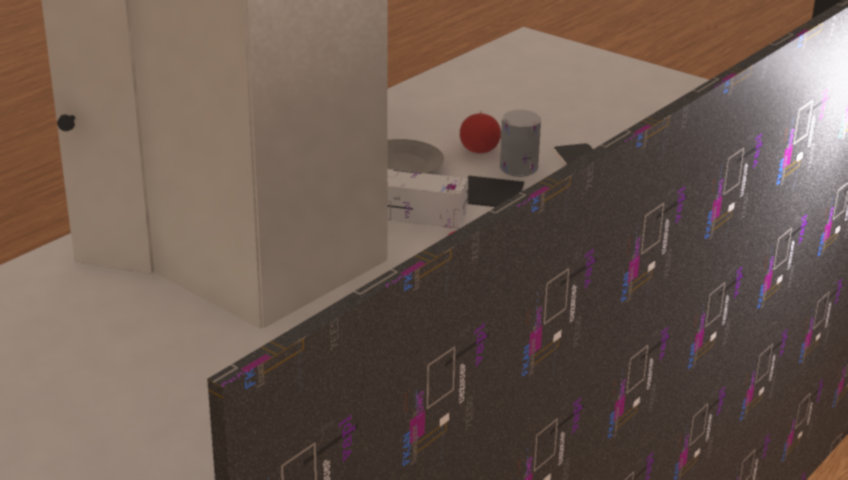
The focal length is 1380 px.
To fit around the can at x=520, y=142, the fingers should spread 7 centimeters.
From the look of it, the box at x=426, y=198 is 241 centimeters from the camera.
The longest visible dimension of the can at x=520, y=142 is 12 centimeters.
The distance of the tile at x=491, y=190 from the can at x=520, y=142 is about 11 centimeters.
